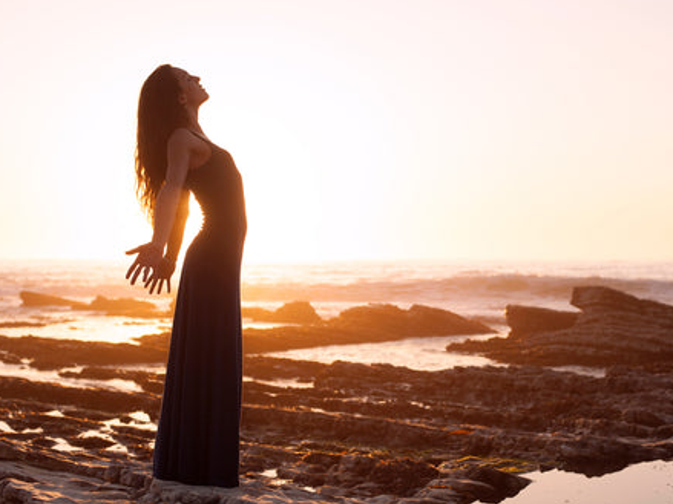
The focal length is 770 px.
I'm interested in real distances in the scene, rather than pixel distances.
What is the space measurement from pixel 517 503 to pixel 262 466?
144 inches

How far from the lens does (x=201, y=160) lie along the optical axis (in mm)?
5447

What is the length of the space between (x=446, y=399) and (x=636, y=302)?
1691 centimetres

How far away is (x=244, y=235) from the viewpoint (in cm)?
576

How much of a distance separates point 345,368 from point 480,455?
8007 millimetres

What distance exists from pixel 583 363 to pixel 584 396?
22.9ft

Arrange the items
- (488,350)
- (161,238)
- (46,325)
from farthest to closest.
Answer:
1. (46,325)
2. (488,350)
3. (161,238)

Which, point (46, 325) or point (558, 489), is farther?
point (46, 325)

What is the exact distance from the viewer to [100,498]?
544cm

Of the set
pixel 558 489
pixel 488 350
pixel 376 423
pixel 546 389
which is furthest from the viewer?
pixel 488 350

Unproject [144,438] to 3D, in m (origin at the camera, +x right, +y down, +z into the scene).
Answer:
(-3.05, 2.98, 12.43)

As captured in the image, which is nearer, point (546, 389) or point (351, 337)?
point (546, 389)

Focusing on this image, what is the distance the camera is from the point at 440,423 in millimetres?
13702

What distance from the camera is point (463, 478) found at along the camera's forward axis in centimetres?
917

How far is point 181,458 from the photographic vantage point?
575cm

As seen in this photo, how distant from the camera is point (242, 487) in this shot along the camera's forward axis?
19.1ft

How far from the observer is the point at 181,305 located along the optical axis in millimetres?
5709

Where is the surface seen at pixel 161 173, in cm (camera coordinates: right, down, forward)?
(-125, -56, 554)

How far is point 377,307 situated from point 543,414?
21.7 m

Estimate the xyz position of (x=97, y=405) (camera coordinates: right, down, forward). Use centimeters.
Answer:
(-479, 307, 1565)

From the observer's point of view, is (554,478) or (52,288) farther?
(52,288)

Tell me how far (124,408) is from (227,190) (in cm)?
1100

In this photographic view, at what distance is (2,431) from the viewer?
40.7 feet
